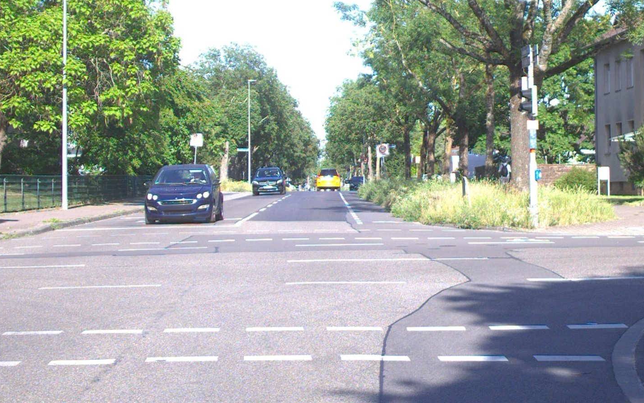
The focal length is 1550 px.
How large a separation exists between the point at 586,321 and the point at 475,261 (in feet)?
26.7

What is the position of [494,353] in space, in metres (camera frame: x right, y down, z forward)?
(1.32, 1.16, 11.85)

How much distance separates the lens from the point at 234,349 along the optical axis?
12.1m

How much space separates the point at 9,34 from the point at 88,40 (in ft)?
10.1

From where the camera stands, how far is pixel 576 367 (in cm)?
1114

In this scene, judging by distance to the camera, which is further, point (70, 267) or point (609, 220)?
point (609, 220)

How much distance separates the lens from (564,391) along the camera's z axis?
1011 cm

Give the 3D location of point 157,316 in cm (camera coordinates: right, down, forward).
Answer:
(-158, 109, 1492)

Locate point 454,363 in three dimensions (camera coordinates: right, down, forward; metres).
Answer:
(0.97, 1.18, 11.31)

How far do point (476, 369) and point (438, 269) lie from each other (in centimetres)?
967

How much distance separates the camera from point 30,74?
52153mm

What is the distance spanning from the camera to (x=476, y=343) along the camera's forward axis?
12.5 m

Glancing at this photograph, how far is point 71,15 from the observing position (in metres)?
52.8

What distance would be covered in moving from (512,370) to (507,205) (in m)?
23.0

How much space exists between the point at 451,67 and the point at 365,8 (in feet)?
31.5

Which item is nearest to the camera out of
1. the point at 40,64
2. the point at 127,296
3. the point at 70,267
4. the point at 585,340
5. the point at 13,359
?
the point at 13,359

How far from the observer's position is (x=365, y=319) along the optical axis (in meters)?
14.3

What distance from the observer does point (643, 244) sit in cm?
2604

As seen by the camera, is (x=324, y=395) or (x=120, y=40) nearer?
(x=324, y=395)

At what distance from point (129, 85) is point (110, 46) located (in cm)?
194

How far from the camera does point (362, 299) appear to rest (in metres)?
16.2

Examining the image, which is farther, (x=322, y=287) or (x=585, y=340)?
(x=322, y=287)

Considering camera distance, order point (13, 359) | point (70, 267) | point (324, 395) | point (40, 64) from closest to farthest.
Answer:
1. point (324, 395)
2. point (13, 359)
3. point (70, 267)
4. point (40, 64)
